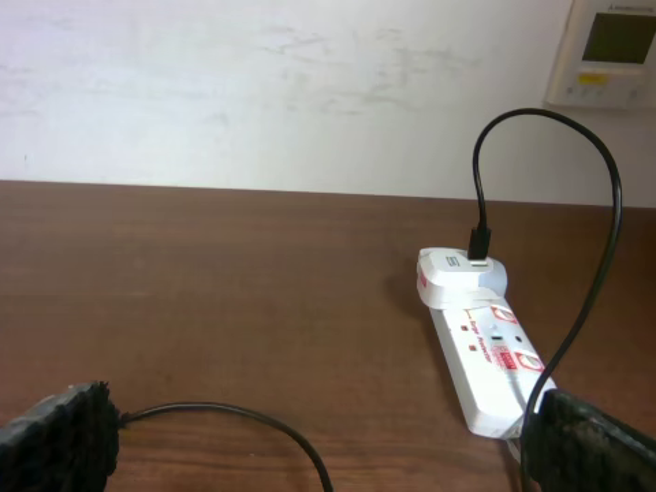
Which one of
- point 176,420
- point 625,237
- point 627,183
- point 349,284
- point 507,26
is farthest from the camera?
point 627,183

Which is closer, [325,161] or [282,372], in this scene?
[282,372]

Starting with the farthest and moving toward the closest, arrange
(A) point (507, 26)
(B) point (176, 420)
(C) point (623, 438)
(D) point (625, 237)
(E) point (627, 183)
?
(E) point (627, 183)
(D) point (625, 237)
(A) point (507, 26)
(B) point (176, 420)
(C) point (623, 438)

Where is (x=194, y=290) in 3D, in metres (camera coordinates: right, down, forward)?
(-0.124, 0.041, 0.413)

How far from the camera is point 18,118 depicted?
22.05 inches

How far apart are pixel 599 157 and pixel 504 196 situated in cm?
13.4

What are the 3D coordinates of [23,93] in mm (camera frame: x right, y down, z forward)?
(-379, -190, 546)

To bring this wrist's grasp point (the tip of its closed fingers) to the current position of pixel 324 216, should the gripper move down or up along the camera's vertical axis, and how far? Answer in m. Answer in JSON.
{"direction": "up", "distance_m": 0.072}

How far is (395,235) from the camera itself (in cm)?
53.0

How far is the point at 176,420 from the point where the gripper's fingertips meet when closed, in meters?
0.231

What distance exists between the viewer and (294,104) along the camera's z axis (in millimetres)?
565

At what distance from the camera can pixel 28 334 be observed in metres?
0.350

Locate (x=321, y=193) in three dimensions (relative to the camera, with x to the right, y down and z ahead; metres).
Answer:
(-0.009, -0.074, 0.627)

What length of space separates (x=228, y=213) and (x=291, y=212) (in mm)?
79

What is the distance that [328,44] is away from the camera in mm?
531

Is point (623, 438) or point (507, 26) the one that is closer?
point (623, 438)

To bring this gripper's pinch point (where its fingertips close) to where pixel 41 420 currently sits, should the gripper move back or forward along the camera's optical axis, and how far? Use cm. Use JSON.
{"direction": "back", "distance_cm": 2.1}

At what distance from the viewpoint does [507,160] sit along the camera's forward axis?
2.003 ft

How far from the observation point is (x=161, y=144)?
0.584m

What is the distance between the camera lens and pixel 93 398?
3.45 inches

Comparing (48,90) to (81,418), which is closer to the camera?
(81,418)

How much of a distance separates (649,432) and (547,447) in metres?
0.289

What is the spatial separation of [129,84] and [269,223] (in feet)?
0.810

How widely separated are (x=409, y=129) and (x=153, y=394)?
443 mm

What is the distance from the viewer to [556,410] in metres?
0.087

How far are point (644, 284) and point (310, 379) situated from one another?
0.383 m

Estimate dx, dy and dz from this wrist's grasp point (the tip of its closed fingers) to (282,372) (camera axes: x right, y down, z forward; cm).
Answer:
(-3.4, 6.0, 23.6)
